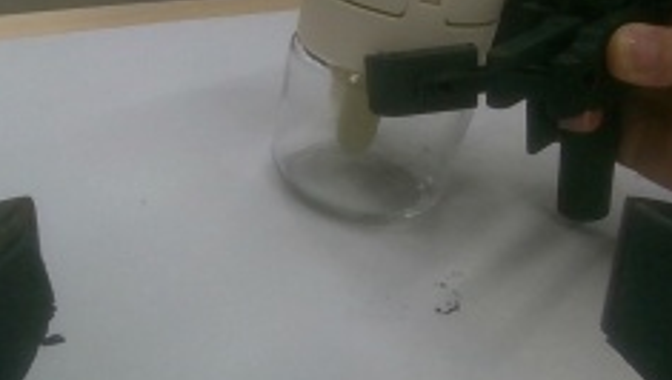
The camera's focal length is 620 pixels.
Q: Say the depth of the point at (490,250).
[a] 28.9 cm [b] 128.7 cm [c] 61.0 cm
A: a
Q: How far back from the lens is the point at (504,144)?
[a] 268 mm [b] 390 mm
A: b
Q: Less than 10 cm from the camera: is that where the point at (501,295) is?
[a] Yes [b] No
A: b
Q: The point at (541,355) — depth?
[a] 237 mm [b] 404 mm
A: a
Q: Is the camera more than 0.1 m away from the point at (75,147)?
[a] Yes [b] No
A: a
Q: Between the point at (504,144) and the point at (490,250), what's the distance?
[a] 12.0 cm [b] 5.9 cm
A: a
